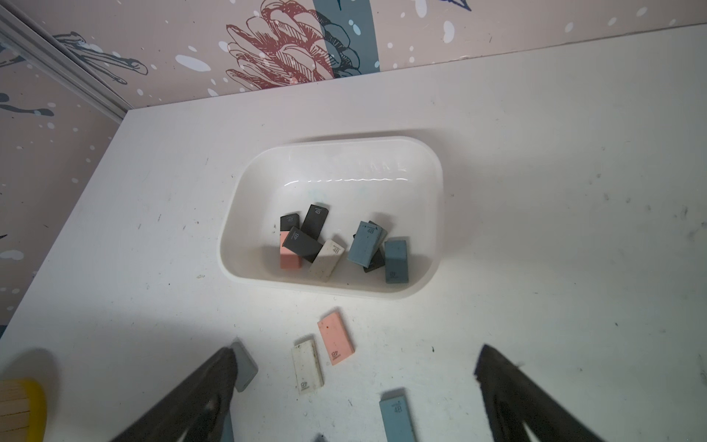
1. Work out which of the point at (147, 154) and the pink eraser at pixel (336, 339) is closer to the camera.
That would be the pink eraser at pixel (336, 339).
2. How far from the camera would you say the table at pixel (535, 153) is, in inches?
It's about 11.7 in away.
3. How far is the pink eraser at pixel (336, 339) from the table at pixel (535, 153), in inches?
About 12.1 in, straight-line.
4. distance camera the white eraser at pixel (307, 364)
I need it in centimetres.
Roughly 26.3 cm.
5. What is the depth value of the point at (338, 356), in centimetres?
About 25.9 cm from the camera.
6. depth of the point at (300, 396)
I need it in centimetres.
Approximately 26.3 cm.
